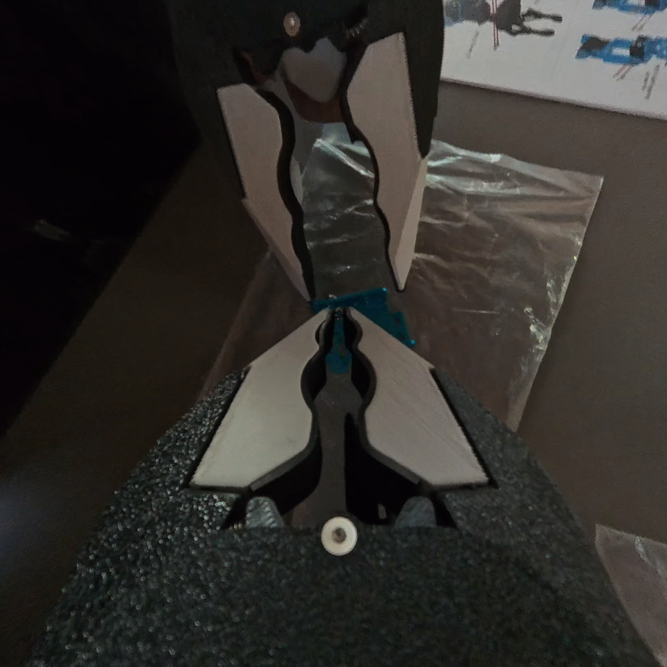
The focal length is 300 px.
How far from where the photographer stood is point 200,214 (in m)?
0.22

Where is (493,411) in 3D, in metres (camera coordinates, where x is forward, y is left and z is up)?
(0.161, -0.087, -0.043)

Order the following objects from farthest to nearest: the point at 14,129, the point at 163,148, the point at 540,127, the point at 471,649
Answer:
the point at 163,148
the point at 540,127
the point at 14,129
the point at 471,649

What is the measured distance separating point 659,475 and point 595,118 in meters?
0.21

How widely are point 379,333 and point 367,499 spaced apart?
0.10 m

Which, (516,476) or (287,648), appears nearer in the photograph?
(287,648)

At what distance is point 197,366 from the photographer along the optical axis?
7.72 inches

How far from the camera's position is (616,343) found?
157mm

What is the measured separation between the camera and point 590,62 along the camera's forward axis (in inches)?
7.62

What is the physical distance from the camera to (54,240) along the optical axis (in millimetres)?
187

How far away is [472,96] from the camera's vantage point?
204 millimetres

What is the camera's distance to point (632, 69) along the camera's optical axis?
0.616 ft

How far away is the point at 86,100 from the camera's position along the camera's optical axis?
17.3 centimetres

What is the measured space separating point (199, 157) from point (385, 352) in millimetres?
220

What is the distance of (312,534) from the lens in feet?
0.17

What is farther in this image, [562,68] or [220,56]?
[562,68]

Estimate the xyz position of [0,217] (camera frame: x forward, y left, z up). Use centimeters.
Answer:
(16.3, 16.9, 5.8)

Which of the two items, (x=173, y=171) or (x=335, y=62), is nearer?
(x=335, y=62)

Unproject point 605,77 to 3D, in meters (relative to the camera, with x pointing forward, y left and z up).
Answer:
(0.190, -0.171, 0.159)

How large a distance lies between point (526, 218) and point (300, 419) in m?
0.18

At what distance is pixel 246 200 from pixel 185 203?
10.6 cm

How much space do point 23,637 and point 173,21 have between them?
32.1cm

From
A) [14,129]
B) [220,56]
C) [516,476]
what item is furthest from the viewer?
[14,129]
